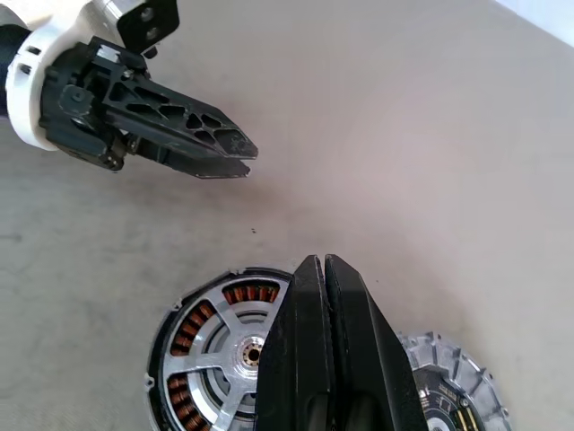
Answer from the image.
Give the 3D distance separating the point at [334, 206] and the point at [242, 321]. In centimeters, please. 11.4 centimeters
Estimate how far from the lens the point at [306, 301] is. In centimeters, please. 7.7 centimeters
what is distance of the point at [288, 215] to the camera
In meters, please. 0.233 meters
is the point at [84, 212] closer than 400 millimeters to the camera yes
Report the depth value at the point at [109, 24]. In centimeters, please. 19.4 centimeters
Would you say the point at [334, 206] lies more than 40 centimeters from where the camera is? no
